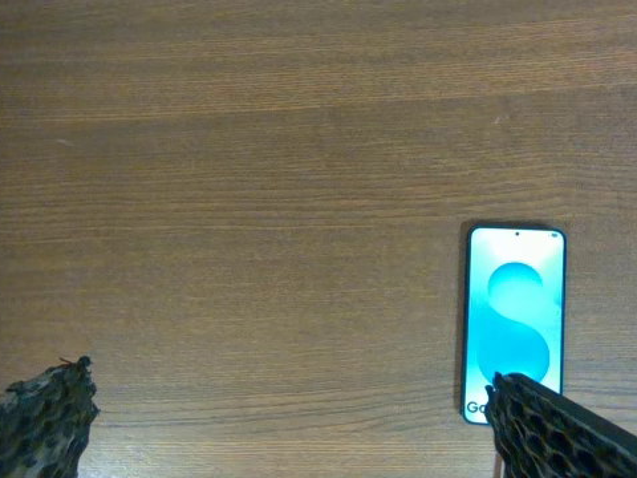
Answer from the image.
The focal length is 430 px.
Can you tell how far pixel [68, 201] is from the camera? A rough figure will do.
Answer:
37 cm
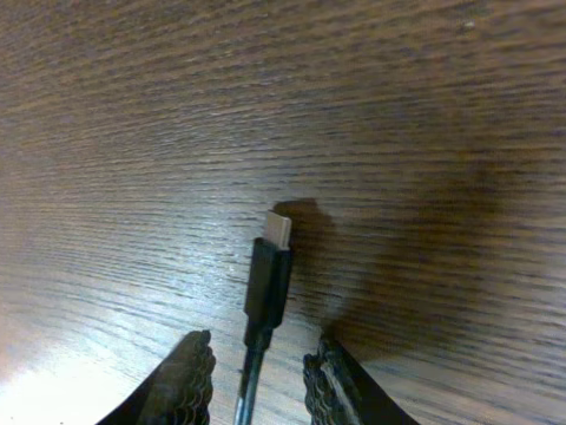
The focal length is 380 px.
Can you tell how far pixel [453, 371] is from the camera? A rough figure will do.
Answer:
8 cm
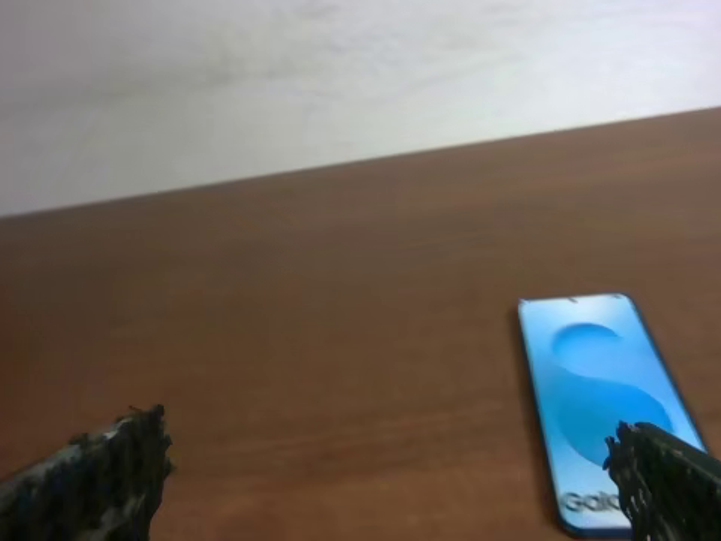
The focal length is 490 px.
Can you tell how far pixel [630, 408] is from the camera? A rough figure will do.
Answer:
25 cm
